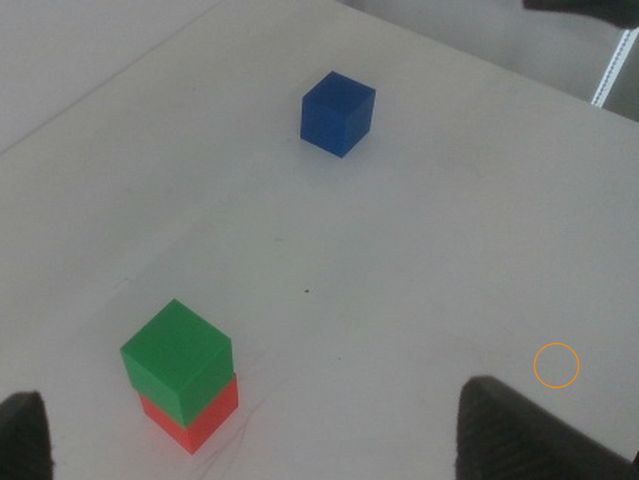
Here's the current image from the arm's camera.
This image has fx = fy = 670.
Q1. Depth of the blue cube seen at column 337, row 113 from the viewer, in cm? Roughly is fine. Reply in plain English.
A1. It's roughly 63 centimeters from the lens.

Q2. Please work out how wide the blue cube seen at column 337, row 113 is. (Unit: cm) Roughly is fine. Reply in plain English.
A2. Close to 7 centimeters.

